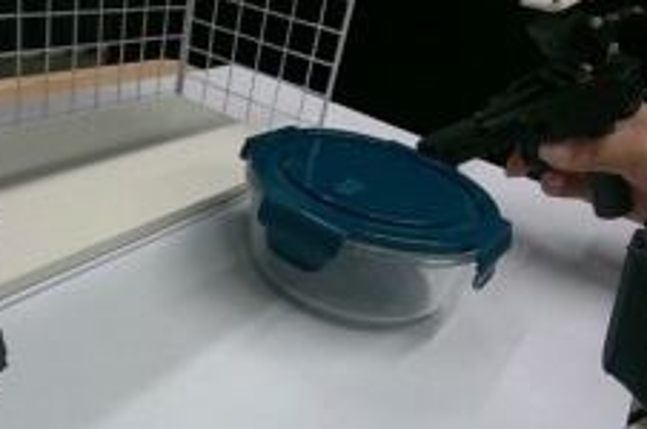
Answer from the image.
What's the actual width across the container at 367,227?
~13.9cm
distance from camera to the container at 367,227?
~32.3cm
